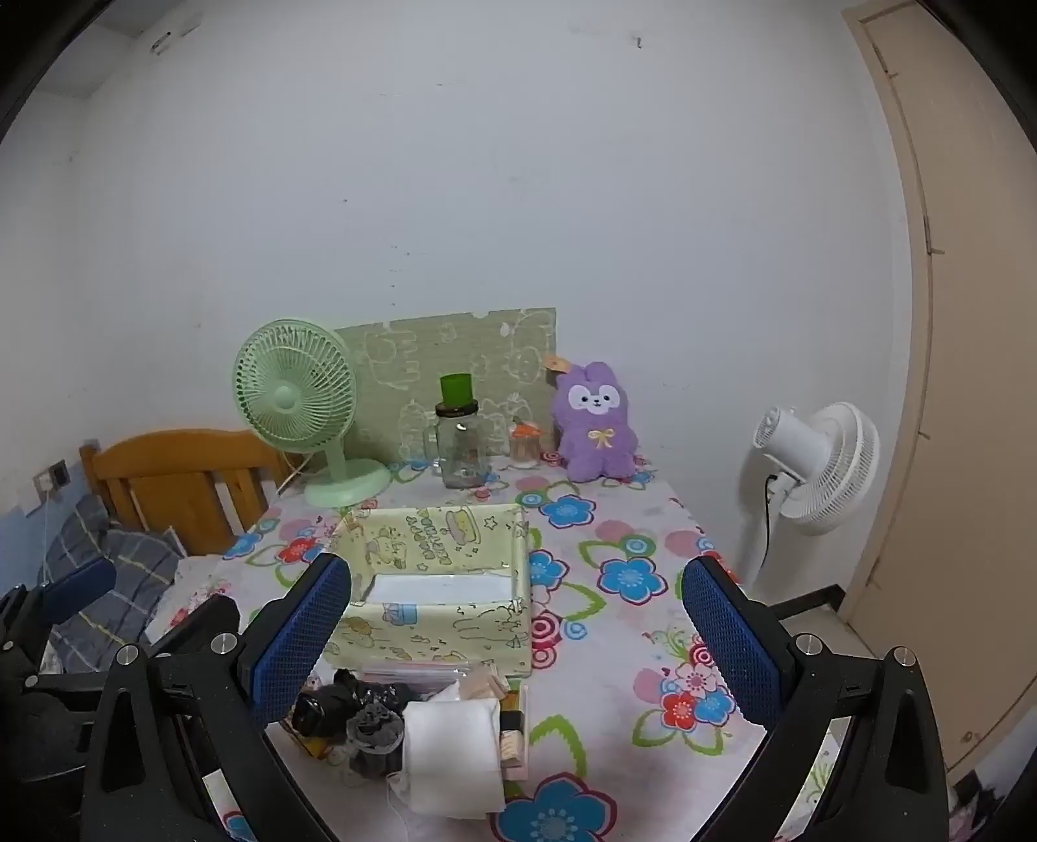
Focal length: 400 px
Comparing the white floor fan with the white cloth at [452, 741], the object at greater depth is the white floor fan.
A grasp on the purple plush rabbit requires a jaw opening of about 4.6 in.
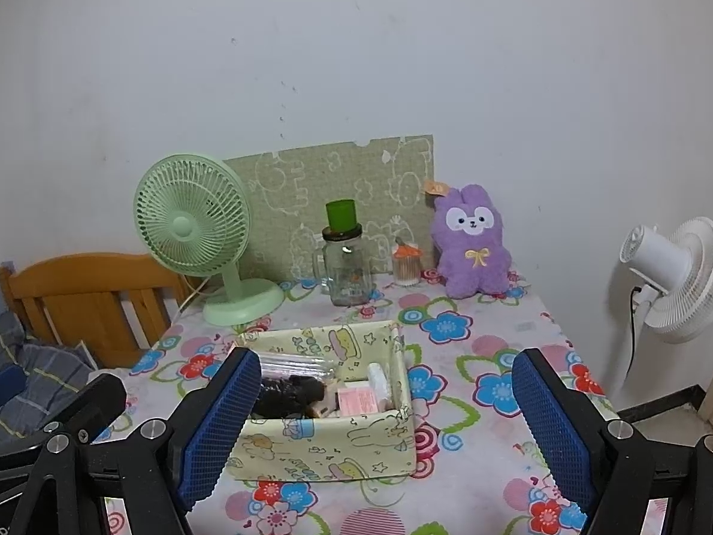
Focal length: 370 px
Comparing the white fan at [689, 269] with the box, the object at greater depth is the white fan.
